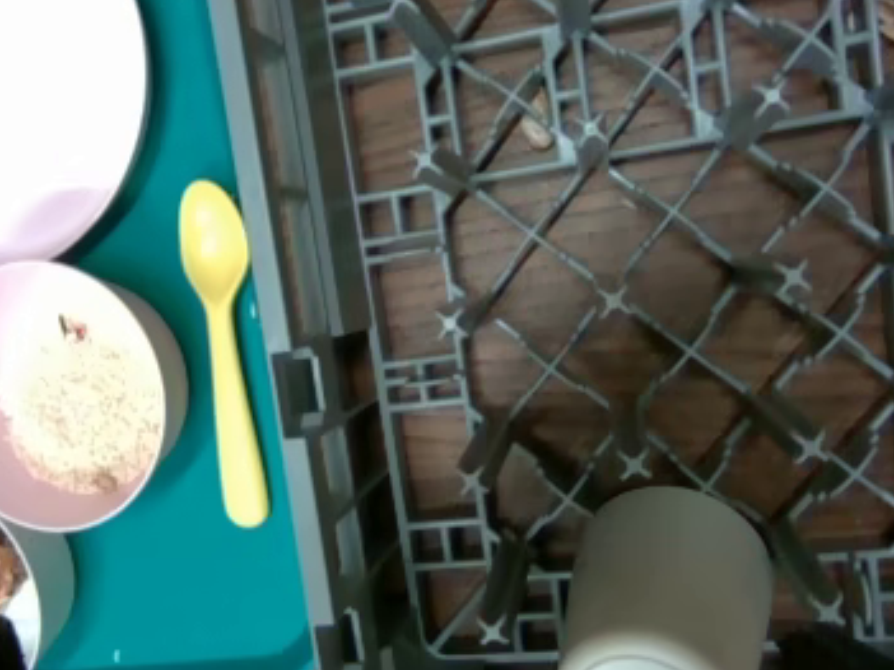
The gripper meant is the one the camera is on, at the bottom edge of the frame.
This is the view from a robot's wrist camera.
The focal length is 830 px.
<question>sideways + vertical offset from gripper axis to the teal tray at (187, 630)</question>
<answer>10.7 centimeters to the left and 22.3 centimeters down.</answer>
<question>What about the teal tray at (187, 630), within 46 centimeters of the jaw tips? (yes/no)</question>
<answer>Yes.</answer>
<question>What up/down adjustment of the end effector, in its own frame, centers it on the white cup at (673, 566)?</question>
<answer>10.5 centimeters down.</answer>
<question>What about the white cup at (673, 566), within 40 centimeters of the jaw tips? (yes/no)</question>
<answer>Yes.</answer>
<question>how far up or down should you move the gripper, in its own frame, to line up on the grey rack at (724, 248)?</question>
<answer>2.3 centimeters down.</answer>
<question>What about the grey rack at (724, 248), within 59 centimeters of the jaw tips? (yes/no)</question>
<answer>Yes.</answer>
